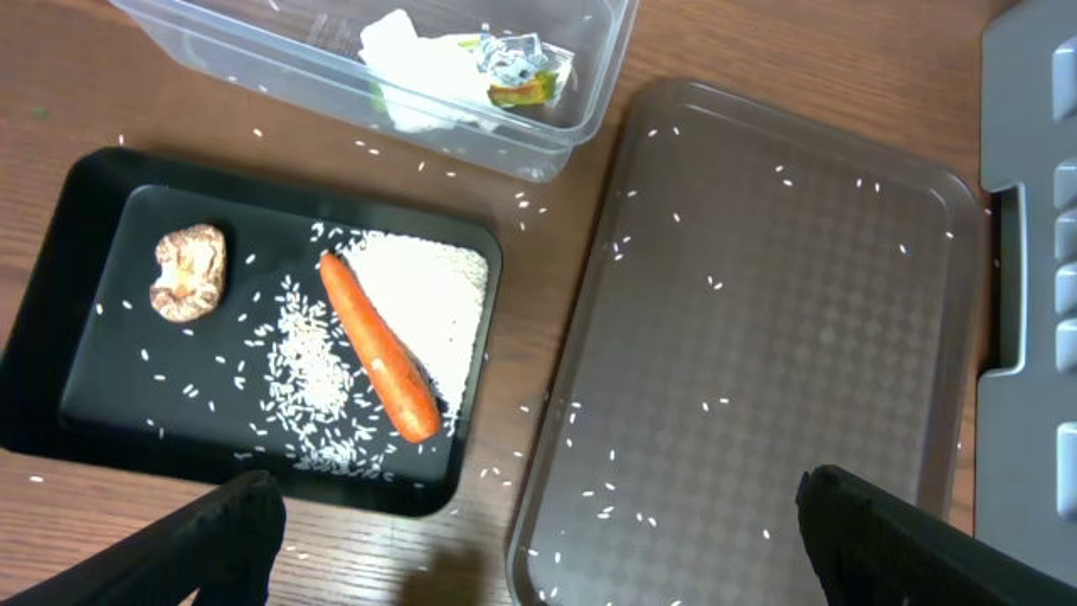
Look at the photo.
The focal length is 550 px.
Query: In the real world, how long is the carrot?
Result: 13.6 centimetres
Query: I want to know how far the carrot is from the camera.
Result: 34.7 centimetres
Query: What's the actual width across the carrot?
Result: 2.5 centimetres
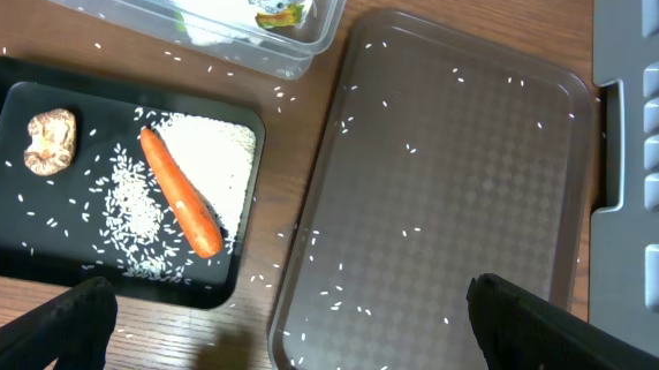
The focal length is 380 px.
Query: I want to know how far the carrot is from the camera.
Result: 34.7 centimetres
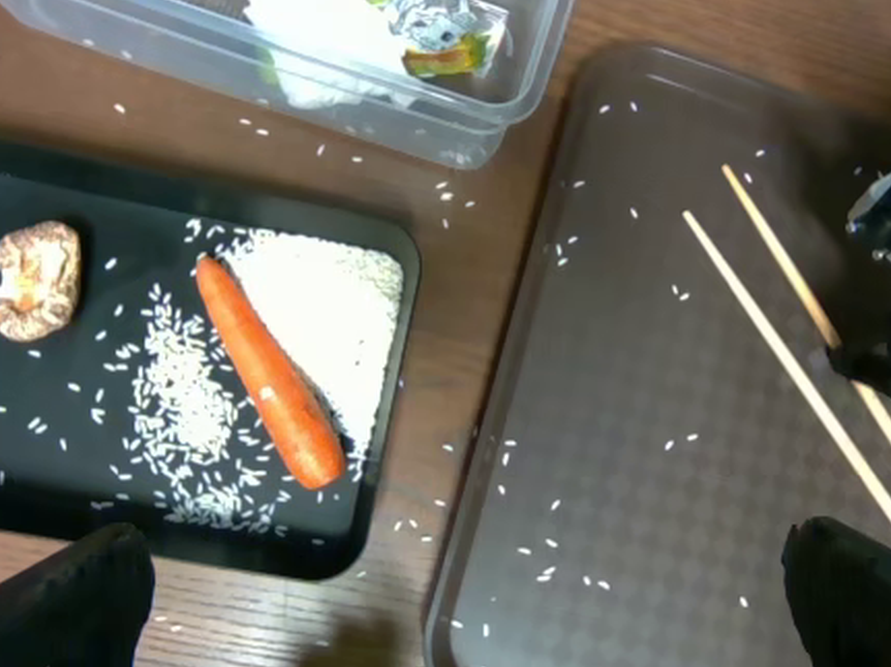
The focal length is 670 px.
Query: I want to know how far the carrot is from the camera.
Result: 34.7 centimetres
